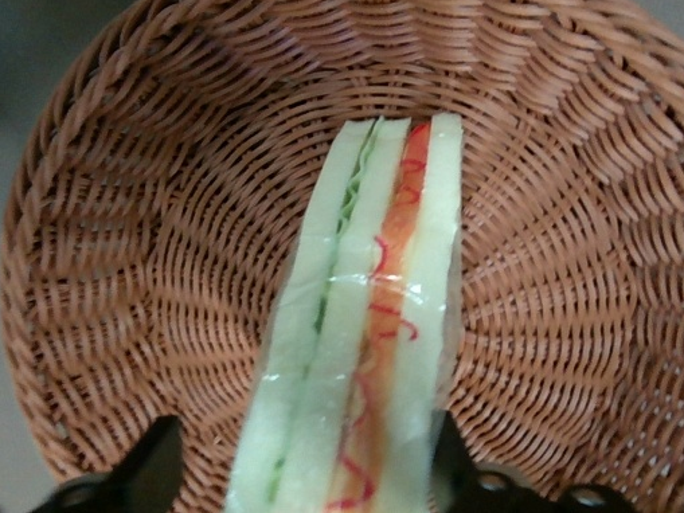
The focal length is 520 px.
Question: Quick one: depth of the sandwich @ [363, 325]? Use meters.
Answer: 0.145 m

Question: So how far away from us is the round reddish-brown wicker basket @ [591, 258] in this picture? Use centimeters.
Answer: 20.6 cm

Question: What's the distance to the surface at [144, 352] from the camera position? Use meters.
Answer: 0.255 m

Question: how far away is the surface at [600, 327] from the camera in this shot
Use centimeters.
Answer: 21.2 cm

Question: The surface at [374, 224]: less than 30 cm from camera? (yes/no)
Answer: yes

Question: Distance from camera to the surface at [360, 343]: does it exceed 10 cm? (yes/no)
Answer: yes

